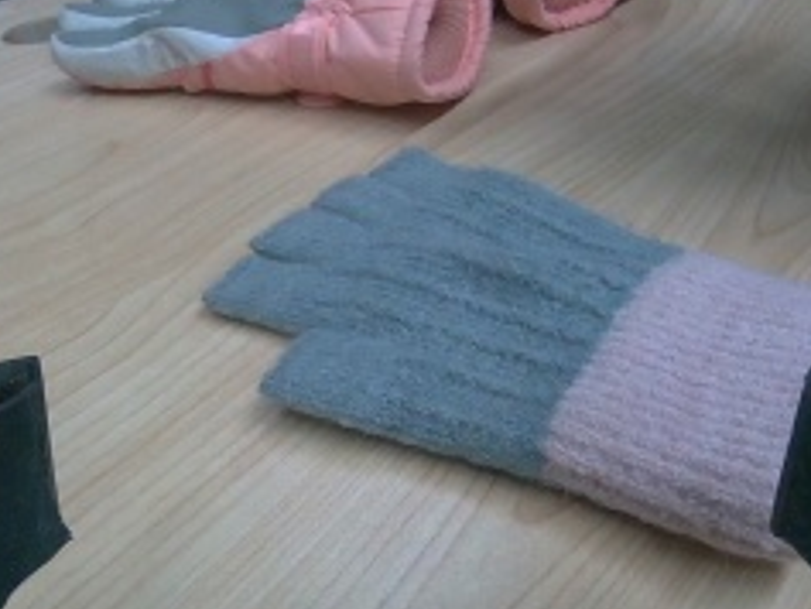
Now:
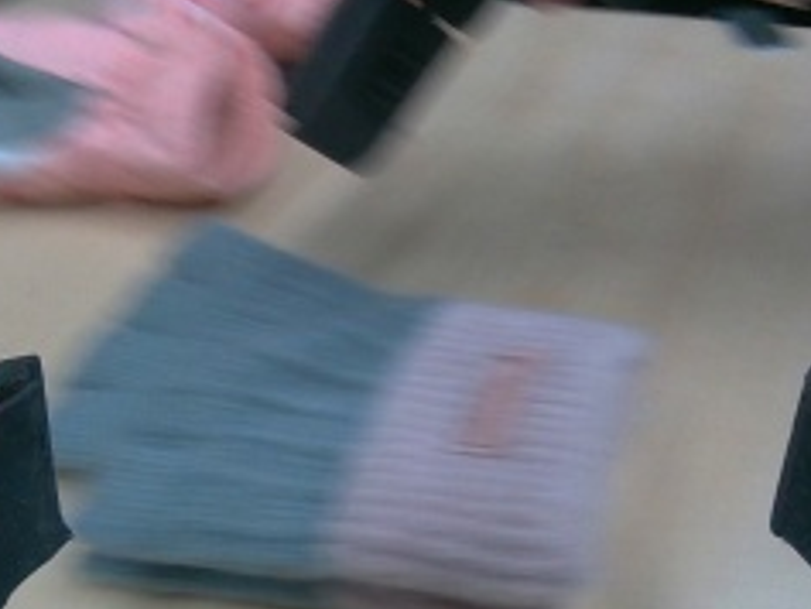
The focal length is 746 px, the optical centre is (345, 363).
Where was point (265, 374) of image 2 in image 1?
[476, 268]
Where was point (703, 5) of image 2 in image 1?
out of view
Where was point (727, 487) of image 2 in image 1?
out of view
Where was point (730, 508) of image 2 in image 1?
out of view
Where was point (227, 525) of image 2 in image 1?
[432, 402]
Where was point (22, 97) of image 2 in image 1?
out of view
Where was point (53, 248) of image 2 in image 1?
[247, 139]
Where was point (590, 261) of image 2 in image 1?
out of view
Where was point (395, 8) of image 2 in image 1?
out of view
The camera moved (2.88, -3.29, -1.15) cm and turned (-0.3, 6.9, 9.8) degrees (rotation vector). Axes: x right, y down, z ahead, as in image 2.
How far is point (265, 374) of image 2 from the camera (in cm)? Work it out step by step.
Same point in image 1: (476, 268)
Lens distortion: small
Corrected for the turn = (476, 268) rotated by (0.3, -6.9, -9.8) degrees = (367, 252)
Disparity in y = 252 − 374 = -122 px
Pixels from centre = 252 − 363 = -111 px
Depth = (focal length × move down − pixels from centre × move ahead) / disparity = (746 × (-3.29) − (-111) × (-1.15)) / (-122) = (-2454.34 − 127.65) / (-122) = -2581.99 / (-122) = 21.2 cm
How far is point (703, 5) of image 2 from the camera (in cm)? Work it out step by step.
Same point in image 1: out of view, so can't triangulate
Depth by eye ≈ 39.3 cm
